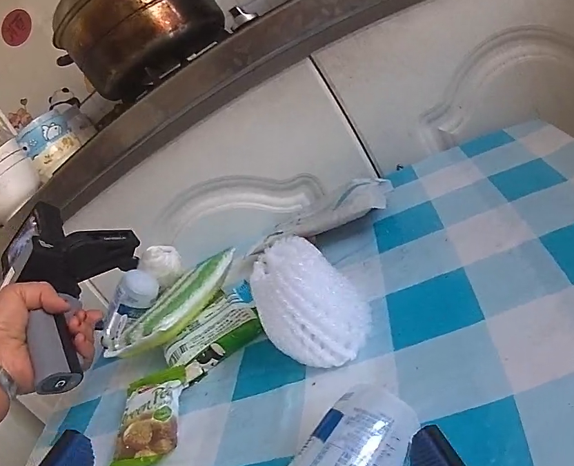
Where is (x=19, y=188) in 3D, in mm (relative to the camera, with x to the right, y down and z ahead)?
(-400, -86, 553)

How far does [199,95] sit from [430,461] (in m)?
0.406

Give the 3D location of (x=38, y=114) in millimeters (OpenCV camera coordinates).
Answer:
(-652, -355, 981)

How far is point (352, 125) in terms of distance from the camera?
0.452 m

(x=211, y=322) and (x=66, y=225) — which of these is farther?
(x=66, y=225)

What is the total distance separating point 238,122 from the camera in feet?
1.497

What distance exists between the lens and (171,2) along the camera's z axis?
56.6 centimetres

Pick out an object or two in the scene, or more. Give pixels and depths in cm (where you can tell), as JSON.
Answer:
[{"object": "large pot", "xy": [142, 21], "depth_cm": 55.4}, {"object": "green snack packet", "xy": [150, 426], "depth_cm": 25.3}, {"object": "steel counter", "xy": [321, 26], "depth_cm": 38.2}, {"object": "flat packet", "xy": [341, 200], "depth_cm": 38.9}, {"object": "white foam fruit net", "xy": [308, 302]}]

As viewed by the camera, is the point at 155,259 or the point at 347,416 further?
the point at 155,259

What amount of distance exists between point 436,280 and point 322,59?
0.268 meters

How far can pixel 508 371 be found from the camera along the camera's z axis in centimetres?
17.8

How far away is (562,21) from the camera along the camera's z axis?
36.1 cm

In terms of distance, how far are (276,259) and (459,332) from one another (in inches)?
4.63

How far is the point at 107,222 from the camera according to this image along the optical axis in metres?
0.519

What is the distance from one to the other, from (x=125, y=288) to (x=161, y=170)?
0.555ft

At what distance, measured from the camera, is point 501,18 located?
0.375 meters

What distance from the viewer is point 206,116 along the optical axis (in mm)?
455

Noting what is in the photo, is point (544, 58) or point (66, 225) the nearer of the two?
point (544, 58)
